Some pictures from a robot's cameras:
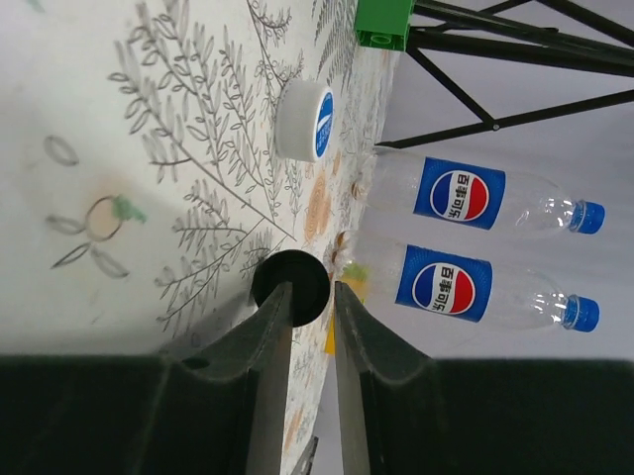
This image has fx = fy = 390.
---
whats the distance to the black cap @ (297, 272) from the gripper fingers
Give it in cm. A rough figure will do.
Approximately 1 centimeter
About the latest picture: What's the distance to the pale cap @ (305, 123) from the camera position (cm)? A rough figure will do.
Approximately 14 centimeters
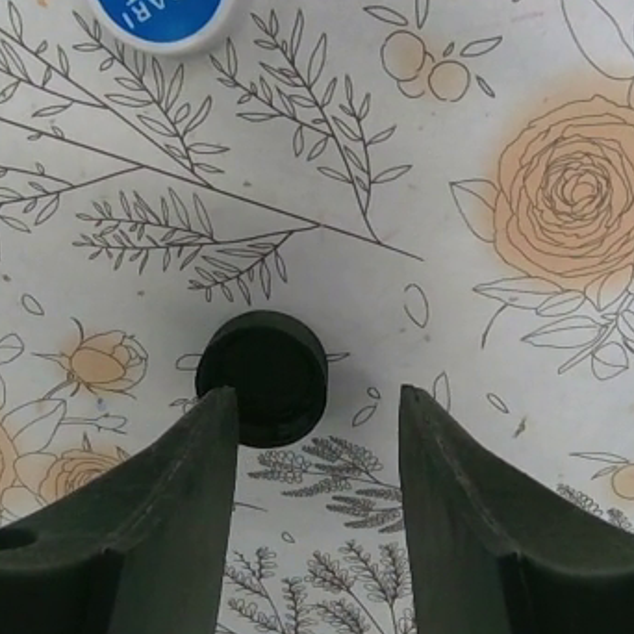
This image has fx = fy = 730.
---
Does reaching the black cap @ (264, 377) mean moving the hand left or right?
Left
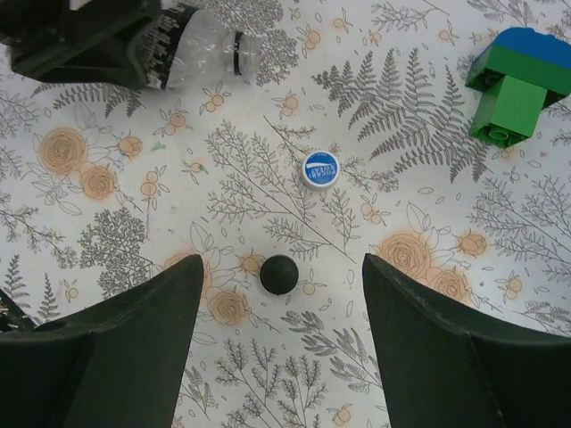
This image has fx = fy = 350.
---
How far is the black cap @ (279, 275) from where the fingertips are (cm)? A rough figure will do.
Approximately 12 centimeters
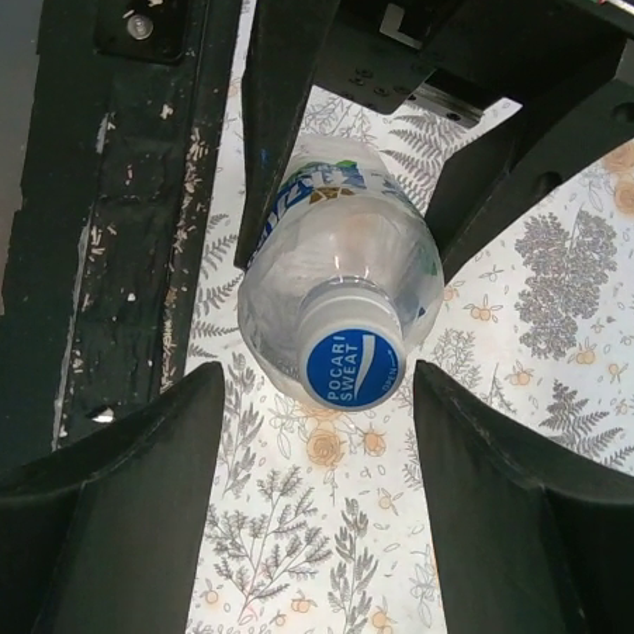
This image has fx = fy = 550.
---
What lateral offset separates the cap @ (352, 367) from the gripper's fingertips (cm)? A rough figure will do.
Right 1 centimeter
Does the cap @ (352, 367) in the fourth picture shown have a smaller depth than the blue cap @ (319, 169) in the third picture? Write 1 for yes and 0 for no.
1
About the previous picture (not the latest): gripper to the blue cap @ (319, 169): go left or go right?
Right
